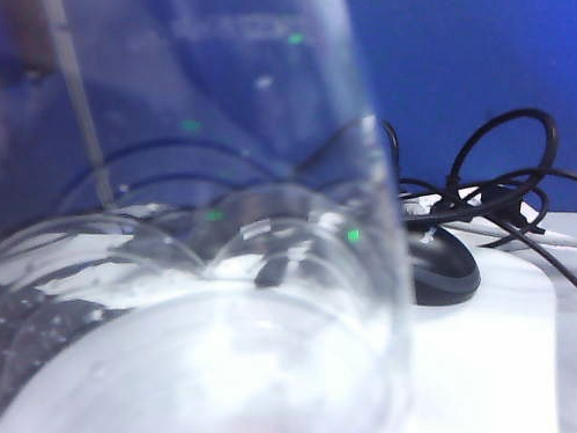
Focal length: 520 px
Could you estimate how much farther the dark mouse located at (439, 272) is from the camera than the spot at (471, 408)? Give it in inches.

Depth difference is 1.9 inches.

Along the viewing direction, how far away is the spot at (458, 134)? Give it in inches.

It's roughly 18.5 inches from the lens.

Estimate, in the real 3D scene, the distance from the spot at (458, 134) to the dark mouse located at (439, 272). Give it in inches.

roughly 8.9 inches

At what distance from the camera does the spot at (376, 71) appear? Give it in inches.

That's 19.4 inches.

